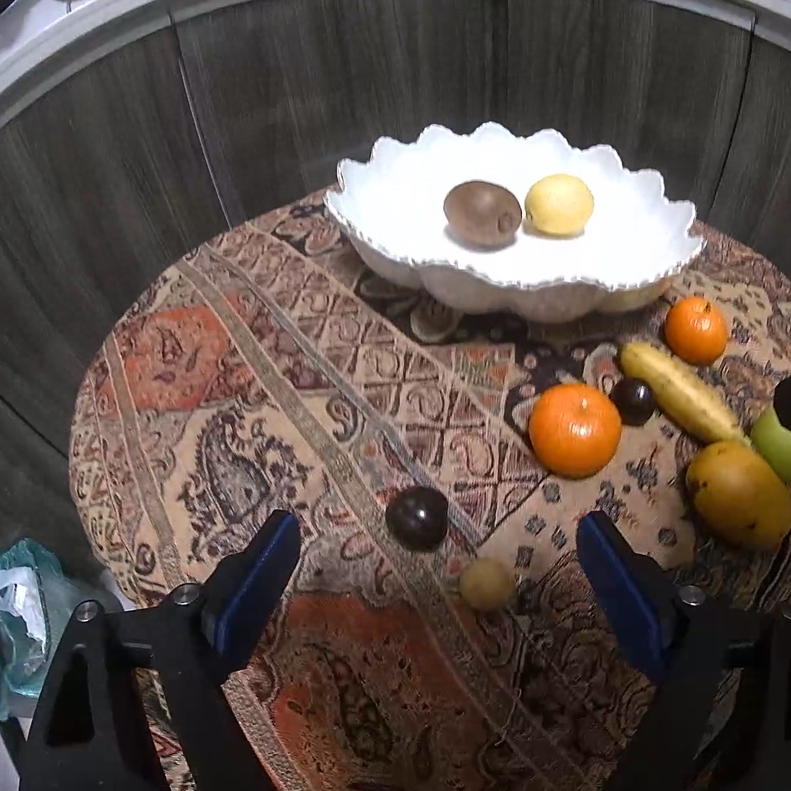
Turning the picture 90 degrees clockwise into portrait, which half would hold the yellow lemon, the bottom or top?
bottom
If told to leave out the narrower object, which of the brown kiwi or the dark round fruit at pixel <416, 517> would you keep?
the brown kiwi
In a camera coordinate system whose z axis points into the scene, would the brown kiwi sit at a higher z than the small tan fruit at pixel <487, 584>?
yes
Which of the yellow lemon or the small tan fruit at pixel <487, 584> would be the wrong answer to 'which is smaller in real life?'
the yellow lemon
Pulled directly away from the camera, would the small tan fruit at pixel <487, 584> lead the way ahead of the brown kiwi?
no
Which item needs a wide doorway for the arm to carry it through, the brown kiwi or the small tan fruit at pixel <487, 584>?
the brown kiwi
